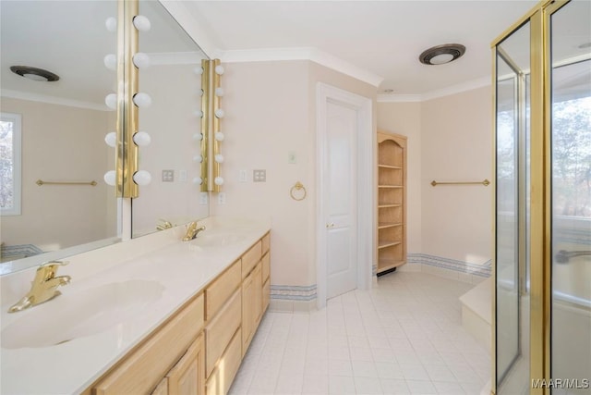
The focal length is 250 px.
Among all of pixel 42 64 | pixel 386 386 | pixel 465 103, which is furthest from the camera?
pixel 465 103

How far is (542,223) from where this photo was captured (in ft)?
3.52

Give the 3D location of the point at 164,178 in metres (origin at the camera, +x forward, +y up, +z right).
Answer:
(1.71, 0.13, -0.89)

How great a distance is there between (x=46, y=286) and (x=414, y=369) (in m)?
1.93

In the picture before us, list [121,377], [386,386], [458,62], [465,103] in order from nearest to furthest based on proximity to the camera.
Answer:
[121,377]
[386,386]
[458,62]
[465,103]

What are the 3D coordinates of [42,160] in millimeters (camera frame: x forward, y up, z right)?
(927, 137, -936)

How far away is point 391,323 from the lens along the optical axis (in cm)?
213

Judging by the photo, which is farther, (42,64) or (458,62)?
(458,62)

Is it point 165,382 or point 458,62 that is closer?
point 165,382

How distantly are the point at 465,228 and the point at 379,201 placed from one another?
107cm

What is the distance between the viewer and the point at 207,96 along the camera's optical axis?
2.21 meters

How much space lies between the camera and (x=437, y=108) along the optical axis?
10.9ft

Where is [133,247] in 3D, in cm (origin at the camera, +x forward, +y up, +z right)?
(132, -26, -86)

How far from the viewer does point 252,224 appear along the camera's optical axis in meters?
2.34

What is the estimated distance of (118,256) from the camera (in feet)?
4.01

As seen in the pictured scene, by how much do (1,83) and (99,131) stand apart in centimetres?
37

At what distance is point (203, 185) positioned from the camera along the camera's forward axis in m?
2.19

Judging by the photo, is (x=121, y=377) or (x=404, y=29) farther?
(x=404, y=29)

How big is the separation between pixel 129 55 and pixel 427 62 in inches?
101

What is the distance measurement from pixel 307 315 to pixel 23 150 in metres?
2.12

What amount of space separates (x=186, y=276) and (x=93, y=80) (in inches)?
38.4

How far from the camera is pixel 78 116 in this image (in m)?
1.07

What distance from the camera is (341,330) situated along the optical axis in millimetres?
2023
